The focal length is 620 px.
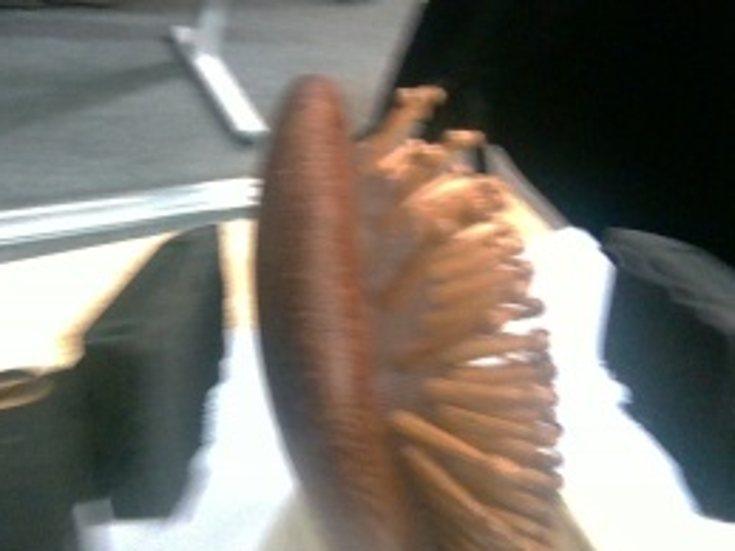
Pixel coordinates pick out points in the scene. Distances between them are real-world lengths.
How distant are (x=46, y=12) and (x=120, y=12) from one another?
20.0 cm

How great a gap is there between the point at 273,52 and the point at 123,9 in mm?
445

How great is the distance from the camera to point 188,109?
1.53 metres

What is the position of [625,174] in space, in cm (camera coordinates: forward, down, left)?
(116.7, -19.2, -49.0)

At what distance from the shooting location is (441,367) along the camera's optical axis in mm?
73

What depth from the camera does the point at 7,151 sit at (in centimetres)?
123.4

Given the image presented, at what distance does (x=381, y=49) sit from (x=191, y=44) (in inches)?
28.95

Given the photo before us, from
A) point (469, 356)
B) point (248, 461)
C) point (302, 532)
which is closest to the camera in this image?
point (469, 356)

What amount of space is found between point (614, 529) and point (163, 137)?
133.2 centimetres

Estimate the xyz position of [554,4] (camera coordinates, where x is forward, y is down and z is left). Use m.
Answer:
(1.249, -0.559, -0.386)

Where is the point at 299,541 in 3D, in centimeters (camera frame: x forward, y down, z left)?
(17.0, 7.2, 1.9)

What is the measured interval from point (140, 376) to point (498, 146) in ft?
4.75

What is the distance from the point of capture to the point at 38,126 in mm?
1314

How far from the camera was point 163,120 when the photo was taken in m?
1.47

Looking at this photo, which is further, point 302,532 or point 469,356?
point 302,532

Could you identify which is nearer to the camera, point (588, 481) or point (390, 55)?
point (588, 481)

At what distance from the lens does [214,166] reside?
1.41m

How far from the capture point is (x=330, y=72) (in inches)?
74.40

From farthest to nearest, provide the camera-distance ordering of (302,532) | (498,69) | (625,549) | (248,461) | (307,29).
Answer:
1. (307,29)
2. (498,69)
3. (625,549)
4. (248,461)
5. (302,532)

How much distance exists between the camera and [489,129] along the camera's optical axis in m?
1.46

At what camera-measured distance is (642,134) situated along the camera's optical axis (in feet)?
3.71

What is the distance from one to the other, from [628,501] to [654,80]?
0.98 m

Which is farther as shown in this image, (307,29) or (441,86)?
(307,29)
